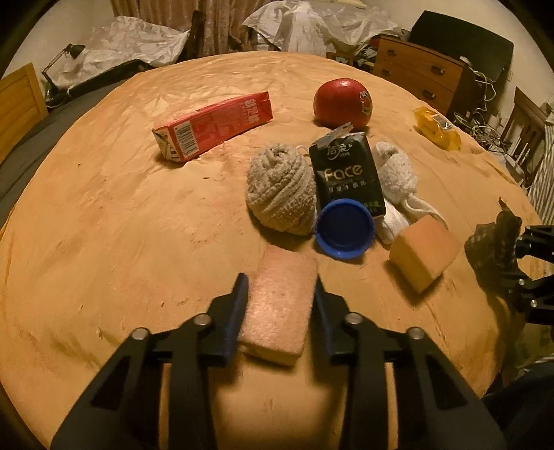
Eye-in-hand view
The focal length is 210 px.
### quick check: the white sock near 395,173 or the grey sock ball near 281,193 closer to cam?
The grey sock ball.

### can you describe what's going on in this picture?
a black gripper is reaching over a wooden table, with a pale brown block between its fingers. a bunch of small things are scattered further back on the table, and another dark gripper is at the right edge. behind the table there's a wooden dresser and some plastic-covered stuff.

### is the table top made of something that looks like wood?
yes, it has a light wood grain look.

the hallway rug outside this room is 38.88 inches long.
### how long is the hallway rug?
the hallway rug is 38.88 inches long.

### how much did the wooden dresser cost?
can't tell from the photo

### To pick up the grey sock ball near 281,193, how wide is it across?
1.7 inches.

